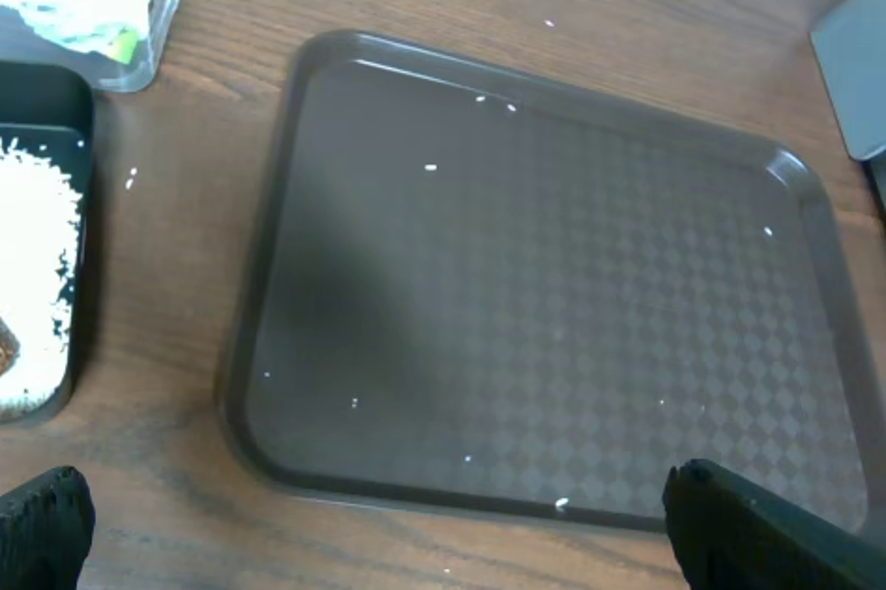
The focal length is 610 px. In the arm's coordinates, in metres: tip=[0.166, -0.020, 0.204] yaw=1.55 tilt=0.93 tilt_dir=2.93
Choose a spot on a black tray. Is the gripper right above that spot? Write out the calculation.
Black tray: pixel (549, 317)
Going straight down, the gripper lands at: (261, 543)
Gap right in the picture ≈ 0.159 m
Gap up in the picture ≈ 0.130 m
Picture right, in the arm's axes = (cos(yaw), sin(yaw)) = (cos(1.55), sin(1.55)) = (0.021, 1.000)
Picture up, in the arm's axes = (-sin(yaw), cos(yaw)) = (-1.000, 0.021)
Move = gap right × picture right + gap up × picture up = 0.159 × (0.021, 1.000) + 0.130 × (-1.000, 0.021) = (-0.127, 0.162) m
New position = tip + move = (0.166, -0.020) + (-0.127, 0.162) = (0.039, 0.142) m
Distance to move = √((-0.127)² + 0.162²) = 0.206 m
Lined up (within 0.02 m)? 0.206 ≥ 0.02, so no
